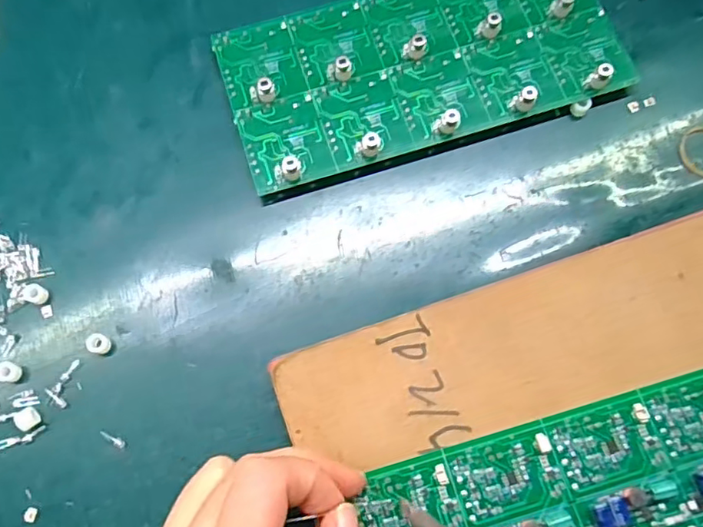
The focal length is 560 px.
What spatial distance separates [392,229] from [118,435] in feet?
0.570

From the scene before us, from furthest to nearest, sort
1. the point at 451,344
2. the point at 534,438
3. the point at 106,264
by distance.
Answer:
the point at 106,264 > the point at 451,344 > the point at 534,438

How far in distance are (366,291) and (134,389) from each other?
0.421 ft

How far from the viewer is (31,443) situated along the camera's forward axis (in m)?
0.270

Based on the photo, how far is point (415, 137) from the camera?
0.311 meters

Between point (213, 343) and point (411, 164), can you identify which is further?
point (411, 164)

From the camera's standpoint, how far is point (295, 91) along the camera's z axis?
1.043ft

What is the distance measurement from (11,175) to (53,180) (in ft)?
0.081

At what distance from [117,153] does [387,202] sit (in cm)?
15.8

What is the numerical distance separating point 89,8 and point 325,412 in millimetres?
291

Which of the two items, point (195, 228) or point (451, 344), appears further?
point (195, 228)

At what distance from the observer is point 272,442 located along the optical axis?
271 millimetres

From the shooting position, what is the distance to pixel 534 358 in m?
0.262

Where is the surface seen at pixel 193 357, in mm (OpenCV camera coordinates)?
(-81, 48, 283)

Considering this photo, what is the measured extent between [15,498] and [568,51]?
376mm

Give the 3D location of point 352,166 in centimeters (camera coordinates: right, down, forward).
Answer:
(0.0, -5.3, 30.6)

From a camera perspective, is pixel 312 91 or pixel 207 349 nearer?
pixel 207 349

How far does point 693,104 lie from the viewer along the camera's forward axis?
1.067ft

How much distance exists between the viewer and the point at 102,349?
0.279 m

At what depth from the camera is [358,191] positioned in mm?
310

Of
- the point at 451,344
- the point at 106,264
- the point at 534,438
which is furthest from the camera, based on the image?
the point at 106,264

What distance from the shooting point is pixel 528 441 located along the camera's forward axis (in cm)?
23.9

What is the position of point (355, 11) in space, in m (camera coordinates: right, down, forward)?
(0.002, -0.150, 0.334)
